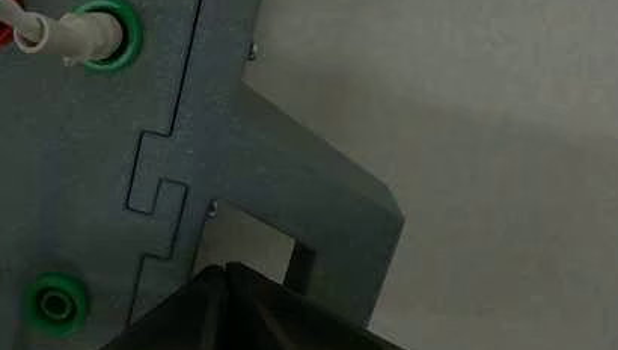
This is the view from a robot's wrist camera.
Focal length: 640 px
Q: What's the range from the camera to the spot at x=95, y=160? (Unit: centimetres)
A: It's about 10.9 cm away.
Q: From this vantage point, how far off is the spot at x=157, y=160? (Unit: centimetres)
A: 11.0 cm from the camera.
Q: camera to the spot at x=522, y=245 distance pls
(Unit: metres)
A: It's about 0.134 m away.
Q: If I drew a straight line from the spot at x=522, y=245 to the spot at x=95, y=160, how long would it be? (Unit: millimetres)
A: About 83 mm.
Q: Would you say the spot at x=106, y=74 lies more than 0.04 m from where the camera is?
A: yes
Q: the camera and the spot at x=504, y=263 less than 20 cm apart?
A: yes
